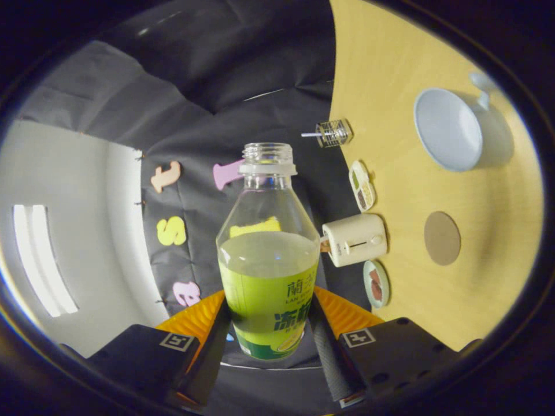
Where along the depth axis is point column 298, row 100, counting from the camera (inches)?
I'd estimate 33.3 inches.

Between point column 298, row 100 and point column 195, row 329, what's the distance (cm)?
Estimated: 108.7 centimeters.

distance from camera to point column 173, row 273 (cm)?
It's about 97.4 centimeters away.

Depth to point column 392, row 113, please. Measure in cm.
I'd say 27.0 centimeters.

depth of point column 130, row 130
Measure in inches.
About 32.6 inches from the camera.

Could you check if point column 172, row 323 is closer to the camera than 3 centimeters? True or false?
False.

